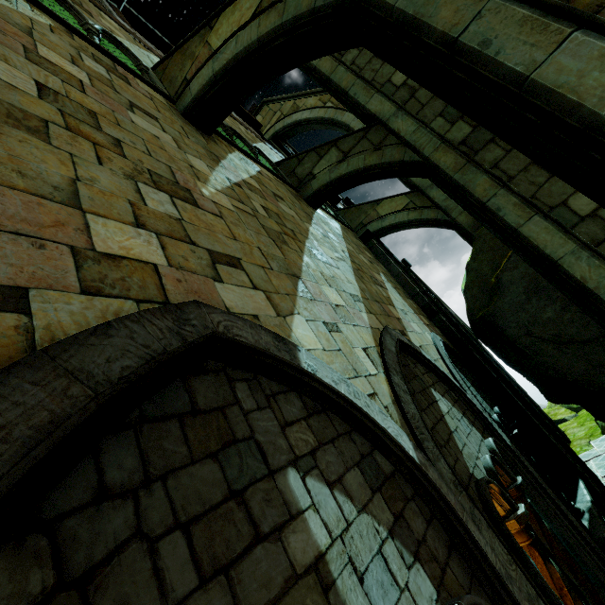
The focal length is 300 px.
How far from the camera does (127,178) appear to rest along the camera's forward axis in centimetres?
279

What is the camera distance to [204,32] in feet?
18.6

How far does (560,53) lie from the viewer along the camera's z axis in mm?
2463

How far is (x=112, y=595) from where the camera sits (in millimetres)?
1002

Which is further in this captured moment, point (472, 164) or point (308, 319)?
point (472, 164)

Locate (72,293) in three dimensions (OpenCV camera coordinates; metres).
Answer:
(-1.21, -0.05, 1.59)

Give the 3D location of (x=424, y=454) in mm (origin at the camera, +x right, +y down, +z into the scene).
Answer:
(1266, 1569, 3129)

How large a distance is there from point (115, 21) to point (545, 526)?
1342 centimetres

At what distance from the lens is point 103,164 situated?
8.73ft

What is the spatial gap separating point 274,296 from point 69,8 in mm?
6888

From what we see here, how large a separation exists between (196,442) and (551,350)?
28.8ft

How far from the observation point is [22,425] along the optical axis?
3.39ft

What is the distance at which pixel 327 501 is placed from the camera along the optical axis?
1.92 metres

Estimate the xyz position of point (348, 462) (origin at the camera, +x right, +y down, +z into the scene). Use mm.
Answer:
(351, 1228, 2318)

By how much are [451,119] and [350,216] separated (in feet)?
21.1

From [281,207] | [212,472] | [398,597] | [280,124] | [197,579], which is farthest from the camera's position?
[280,124]

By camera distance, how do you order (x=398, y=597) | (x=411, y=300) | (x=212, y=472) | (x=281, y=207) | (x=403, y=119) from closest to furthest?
(x=212, y=472), (x=398, y=597), (x=281, y=207), (x=403, y=119), (x=411, y=300)

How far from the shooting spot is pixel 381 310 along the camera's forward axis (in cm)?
642

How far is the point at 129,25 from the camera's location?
885cm

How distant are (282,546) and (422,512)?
162 cm

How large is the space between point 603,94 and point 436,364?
4.92 meters

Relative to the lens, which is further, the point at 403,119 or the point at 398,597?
the point at 403,119

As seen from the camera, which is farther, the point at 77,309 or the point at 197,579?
the point at 77,309
